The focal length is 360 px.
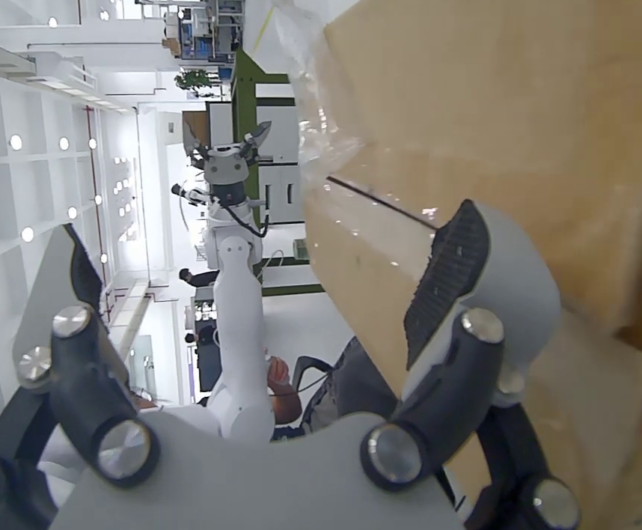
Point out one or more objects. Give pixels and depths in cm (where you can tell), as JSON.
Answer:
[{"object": "tape", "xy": [307, 48]}, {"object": "box", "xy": [517, 48], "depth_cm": 10.4}]

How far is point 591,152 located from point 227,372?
61.2 cm

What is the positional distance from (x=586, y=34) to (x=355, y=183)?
0.556 ft

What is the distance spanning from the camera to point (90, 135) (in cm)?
586.9

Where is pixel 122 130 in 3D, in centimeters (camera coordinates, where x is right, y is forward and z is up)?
(-367.5, 582.7, 242.3)

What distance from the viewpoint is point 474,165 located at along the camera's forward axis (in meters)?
0.134

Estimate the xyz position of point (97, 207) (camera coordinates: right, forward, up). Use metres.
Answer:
(-4.242, 6.137, 1.028)

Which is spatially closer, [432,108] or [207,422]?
[432,108]

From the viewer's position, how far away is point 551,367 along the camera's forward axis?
0.408 feet

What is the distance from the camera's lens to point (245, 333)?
0.605 metres

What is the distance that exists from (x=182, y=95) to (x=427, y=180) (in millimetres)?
6840

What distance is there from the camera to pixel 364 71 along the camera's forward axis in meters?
0.202

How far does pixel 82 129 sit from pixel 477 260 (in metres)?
7.593

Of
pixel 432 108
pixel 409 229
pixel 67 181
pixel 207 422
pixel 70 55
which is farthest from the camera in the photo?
pixel 67 181

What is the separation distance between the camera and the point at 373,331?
263 mm

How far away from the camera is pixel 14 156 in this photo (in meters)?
4.220

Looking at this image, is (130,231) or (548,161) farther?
(130,231)

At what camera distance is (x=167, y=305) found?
6.012 meters
